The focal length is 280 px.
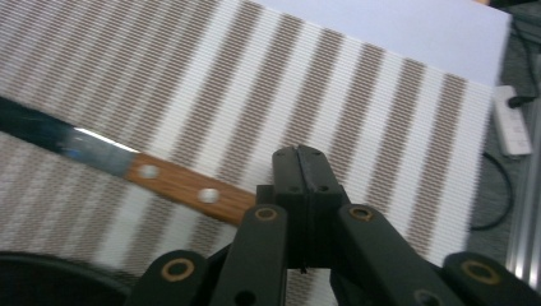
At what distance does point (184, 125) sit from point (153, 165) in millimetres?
23

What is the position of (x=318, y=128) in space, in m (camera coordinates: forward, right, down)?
(0.135, 0.024, -0.012)

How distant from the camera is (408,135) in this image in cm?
13.7

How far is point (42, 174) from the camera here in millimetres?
125

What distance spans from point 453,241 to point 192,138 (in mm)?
130

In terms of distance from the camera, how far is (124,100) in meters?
0.134

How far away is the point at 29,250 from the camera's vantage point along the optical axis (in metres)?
0.118

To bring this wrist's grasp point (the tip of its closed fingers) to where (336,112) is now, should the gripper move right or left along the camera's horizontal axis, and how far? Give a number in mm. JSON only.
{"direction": "right", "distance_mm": 24}

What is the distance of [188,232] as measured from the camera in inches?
4.82

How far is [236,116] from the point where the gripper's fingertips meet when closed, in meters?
0.041

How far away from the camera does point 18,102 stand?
0.430 feet

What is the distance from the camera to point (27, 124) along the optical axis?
0.129 metres

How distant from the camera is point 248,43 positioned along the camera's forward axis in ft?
0.472

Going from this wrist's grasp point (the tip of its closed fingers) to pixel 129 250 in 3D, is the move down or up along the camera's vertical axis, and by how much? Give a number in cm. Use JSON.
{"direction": "down", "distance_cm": 3.6}

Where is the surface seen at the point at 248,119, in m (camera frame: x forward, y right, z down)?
(0.135, -0.011, -0.016)

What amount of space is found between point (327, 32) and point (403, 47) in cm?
4.2

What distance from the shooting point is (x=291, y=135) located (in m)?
0.134

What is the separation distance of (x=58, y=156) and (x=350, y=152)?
0.448 feet

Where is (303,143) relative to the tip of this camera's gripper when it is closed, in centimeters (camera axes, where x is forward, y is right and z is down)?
(2.1, 0.7, -1.1)

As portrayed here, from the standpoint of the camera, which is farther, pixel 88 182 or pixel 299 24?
pixel 299 24

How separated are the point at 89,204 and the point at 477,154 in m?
0.185

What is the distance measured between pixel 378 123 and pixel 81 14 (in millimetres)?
163

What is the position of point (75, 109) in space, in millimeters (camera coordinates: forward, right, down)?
(132, -93, -21)
